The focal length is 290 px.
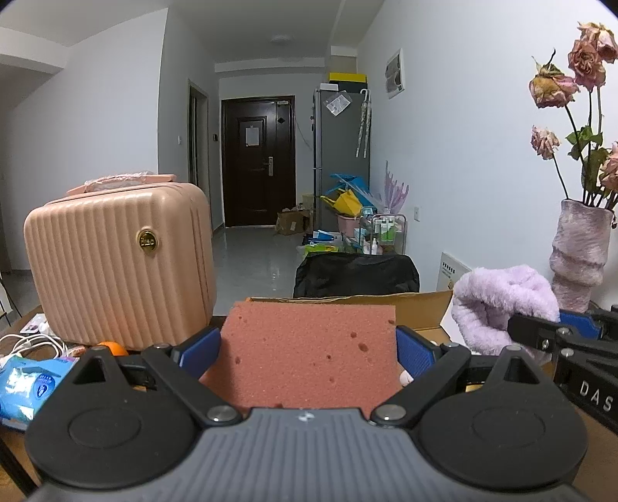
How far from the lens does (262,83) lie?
12.928ft

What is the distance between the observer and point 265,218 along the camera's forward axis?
4.749 meters

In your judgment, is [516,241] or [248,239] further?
[248,239]

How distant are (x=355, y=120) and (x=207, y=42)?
7.464 feet

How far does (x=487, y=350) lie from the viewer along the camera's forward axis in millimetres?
170

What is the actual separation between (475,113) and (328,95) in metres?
1.945

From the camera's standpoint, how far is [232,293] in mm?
2366

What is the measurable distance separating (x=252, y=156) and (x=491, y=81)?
404.1 centimetres

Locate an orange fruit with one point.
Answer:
[114,349]

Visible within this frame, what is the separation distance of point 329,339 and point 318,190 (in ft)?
9.279

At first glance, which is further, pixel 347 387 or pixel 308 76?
pixel 308 76

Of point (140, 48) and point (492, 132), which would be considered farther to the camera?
point (140, 48)

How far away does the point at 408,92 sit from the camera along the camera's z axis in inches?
64.72

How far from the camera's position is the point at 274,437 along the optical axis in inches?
2.01

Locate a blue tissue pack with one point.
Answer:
(31,382)

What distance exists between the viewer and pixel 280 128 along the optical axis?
14.010 ft

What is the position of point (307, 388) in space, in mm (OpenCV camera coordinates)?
(0, 61, 127)

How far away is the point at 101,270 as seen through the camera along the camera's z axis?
1.029ft

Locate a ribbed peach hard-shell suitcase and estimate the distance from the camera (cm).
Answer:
(116, 262), 31.2 cm

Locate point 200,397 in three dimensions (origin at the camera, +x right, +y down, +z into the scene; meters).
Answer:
(-0.028, 0.036, 0.065)
